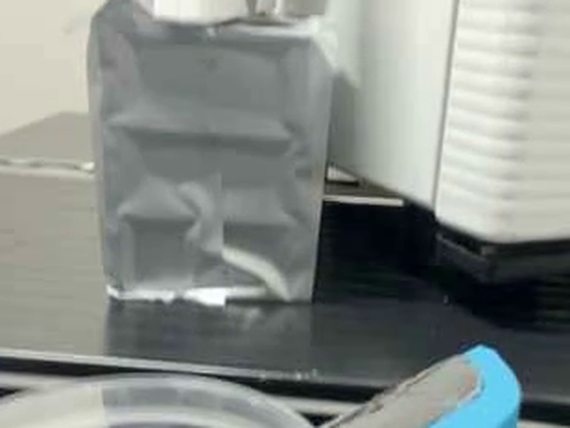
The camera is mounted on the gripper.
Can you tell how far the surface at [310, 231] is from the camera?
33.8 cm
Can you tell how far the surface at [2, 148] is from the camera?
64.3 cm
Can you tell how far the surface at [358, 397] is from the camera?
27.5 cm
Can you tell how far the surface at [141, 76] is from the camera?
32.7 cm
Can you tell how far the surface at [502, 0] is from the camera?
28.9 cm
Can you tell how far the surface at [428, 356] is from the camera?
29.6 cm
